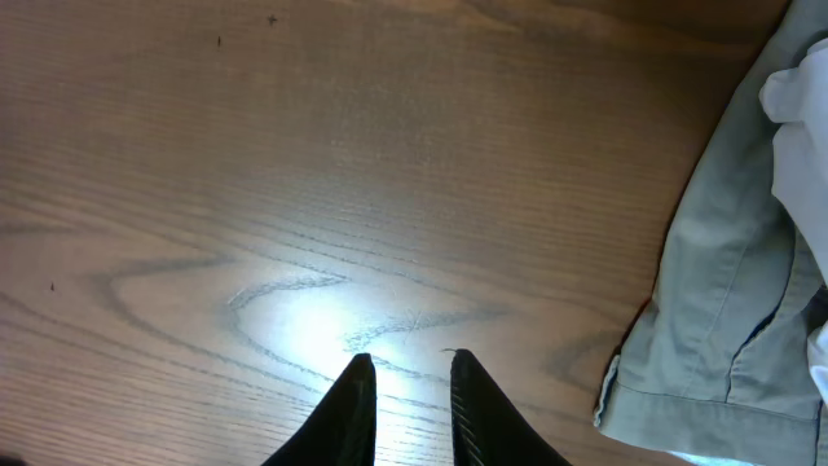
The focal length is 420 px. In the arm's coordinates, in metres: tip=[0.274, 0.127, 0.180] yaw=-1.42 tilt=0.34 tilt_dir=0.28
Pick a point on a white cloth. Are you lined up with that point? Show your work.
White cloth: pixel (795, 91)
Spot straight below the gripper: (424, 257)
Gap right in the image ≈ 0.216 m
Gap up in the image ≈ 0.105 m
Image right, in the arm's axes = (cos(yaw), sin(yaw)) = (cos(-1.42), sin(-1.42)) = (0.150, -0.989)
Image up, in the arm's axes = (-sin(yaw), cos(yaw)) = (0.989, 0.150)
Move = gap right · image right + gap up · image up = 0.216 · (0.150, -0.989) + 0.105 · (0.989, 0.150) = (0.136, -0.198) m
Target = tip + move = (0.274, 0.127) + (0.136, -0.198) = (0.410, -0.071) m
Distance to move = √(0.136² + (-0.198)²) = 0.240 m
Lined up (within 0.02 m)? 0.240 ≥ 0.02, so no
